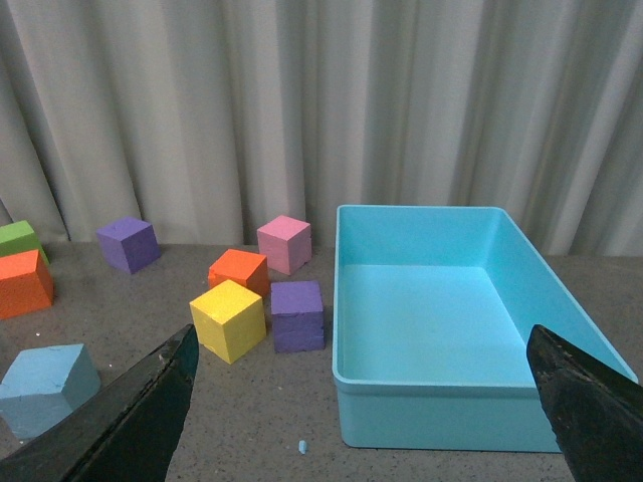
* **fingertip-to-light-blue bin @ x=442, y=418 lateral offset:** right: 9.2 centimeters
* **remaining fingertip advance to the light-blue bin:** 13.9 centimeters
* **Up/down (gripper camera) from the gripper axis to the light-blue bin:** down
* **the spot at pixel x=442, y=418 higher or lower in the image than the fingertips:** lower
